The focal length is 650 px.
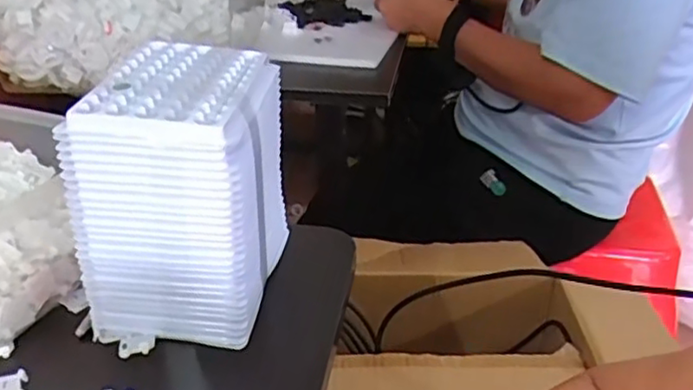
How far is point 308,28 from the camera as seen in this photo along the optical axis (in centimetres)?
91.4

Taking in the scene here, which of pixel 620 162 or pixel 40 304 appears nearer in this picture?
pixel 40 304

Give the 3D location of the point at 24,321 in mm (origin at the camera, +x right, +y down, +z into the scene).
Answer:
(-197, 77, 401)

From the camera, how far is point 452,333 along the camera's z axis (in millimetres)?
772

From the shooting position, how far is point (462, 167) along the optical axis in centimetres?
96.2

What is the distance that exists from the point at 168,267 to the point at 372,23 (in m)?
0.666

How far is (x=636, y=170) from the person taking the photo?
0.922 metres

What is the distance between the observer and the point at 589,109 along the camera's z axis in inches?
30.63

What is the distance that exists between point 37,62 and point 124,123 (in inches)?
17.51

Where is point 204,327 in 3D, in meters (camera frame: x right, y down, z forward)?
(-0.086, 0.079, 0.394)

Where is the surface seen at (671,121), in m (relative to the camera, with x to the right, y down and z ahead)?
(0.453, -0.102, 0.912)

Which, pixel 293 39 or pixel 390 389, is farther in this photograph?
pixel 293 39

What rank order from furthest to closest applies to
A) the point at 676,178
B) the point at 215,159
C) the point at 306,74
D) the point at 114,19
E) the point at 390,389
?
1. the point at 676,178
2. the point at 306,74
3. the point at 114,19
4. the point at 390,389
5. the point at 215,159

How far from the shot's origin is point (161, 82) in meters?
0.377

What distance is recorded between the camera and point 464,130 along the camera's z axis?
96.6 cm

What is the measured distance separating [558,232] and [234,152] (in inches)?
28.96

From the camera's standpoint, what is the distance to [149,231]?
364 millimetres

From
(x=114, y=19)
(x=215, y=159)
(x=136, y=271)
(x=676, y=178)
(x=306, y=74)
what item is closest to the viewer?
(x=215, y=159)

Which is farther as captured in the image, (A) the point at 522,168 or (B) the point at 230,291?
(A) the point at 522,168

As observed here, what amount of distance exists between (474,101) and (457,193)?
14.4 cm

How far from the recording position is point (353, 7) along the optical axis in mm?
963

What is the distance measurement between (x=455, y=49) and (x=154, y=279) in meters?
0.578

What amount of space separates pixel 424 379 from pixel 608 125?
44.0 cm
